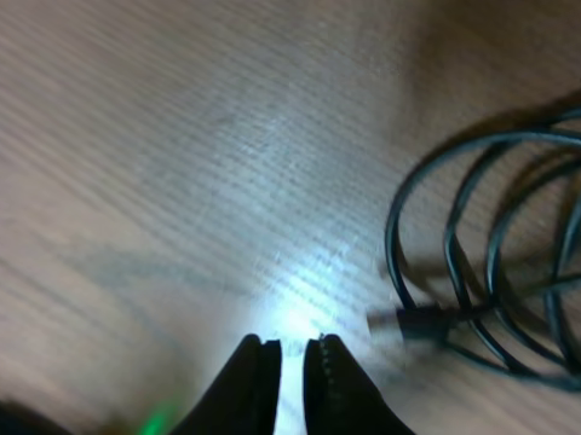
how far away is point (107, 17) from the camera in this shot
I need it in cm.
15.8 cm

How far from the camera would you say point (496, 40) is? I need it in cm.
13.1 cm

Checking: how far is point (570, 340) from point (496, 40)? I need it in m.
0.129 m

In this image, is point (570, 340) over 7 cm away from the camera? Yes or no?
Yes

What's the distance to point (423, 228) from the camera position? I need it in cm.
16.3 cm

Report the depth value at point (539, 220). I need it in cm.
15.1 cm

